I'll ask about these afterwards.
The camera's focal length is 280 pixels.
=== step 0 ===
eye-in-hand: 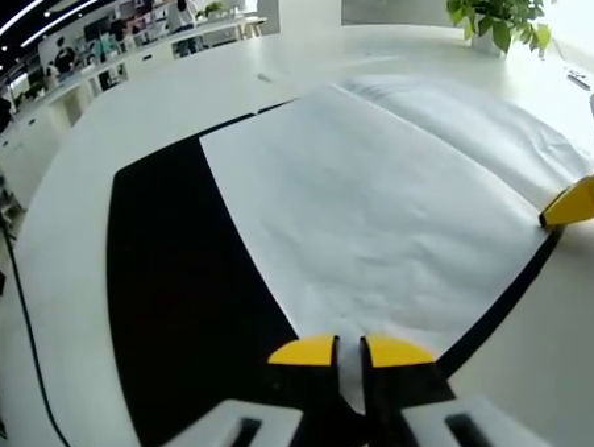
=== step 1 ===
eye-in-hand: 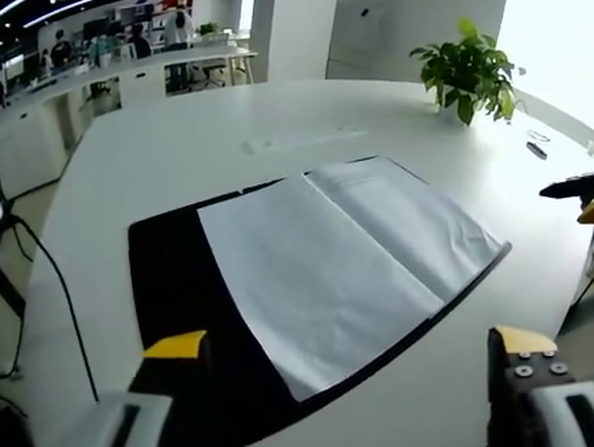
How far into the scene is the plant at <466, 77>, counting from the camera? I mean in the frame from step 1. about 654 mm
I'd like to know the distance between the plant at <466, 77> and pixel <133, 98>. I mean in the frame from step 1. about 2266 mm
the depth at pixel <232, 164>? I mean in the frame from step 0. about 240 mm
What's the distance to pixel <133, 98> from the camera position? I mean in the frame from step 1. about 1806 mm
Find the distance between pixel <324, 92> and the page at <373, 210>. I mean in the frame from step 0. about 208 mm
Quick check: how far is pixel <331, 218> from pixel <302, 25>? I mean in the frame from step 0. about 2911 mm
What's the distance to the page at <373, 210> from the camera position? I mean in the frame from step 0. about 176 mm
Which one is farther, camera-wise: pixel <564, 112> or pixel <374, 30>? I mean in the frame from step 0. pixel <374, 30>
